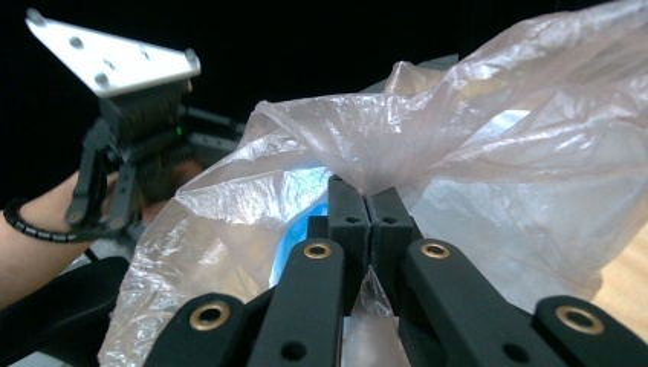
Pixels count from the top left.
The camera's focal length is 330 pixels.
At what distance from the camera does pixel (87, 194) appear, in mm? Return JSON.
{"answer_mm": 217}

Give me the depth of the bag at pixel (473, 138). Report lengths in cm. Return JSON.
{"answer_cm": 14}

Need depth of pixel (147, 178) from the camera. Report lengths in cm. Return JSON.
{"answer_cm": 23}

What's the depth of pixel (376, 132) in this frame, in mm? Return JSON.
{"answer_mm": 121}

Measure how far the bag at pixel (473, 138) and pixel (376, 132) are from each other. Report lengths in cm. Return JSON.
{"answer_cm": 5}

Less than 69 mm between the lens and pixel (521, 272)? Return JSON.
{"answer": false}

